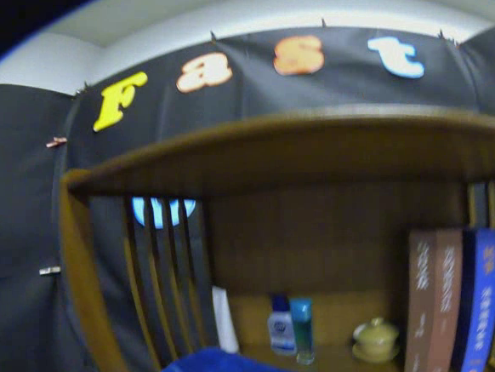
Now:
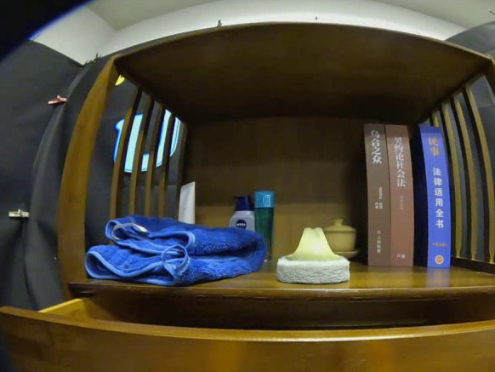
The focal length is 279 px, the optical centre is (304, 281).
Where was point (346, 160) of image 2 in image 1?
[387, 239]
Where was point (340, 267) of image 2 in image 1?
out of view
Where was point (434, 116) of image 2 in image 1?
[490, 187]
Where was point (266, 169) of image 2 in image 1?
[298, 253]
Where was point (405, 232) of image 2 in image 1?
[443, 353]
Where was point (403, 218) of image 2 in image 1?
[443, 340]
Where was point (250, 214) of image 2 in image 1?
[288, 319]
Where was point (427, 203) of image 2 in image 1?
[469, 326]
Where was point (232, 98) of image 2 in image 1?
[246, 182]
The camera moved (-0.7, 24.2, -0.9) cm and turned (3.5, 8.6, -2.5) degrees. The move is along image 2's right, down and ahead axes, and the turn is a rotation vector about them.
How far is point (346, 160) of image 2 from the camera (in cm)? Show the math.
Same point in image 1: (387, 239)
Lens distortion: too large to triangulate
Depth ≈ 53.6 cm
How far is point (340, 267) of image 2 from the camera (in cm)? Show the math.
Same point in image 1: out of view, so can't triangulate
Depth ≈ 26.4 cm
